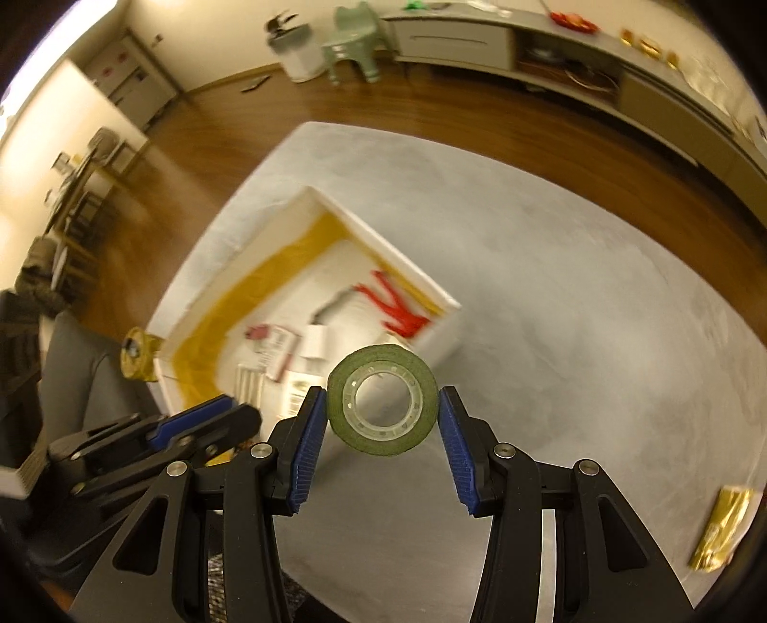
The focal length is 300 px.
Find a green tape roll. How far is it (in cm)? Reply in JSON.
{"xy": [392, 360], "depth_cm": 12.4}
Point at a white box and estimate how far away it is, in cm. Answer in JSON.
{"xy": [347, 262], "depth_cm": 41.2}
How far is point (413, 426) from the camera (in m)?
0.111
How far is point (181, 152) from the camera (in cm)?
196.9
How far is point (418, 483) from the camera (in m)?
0.295
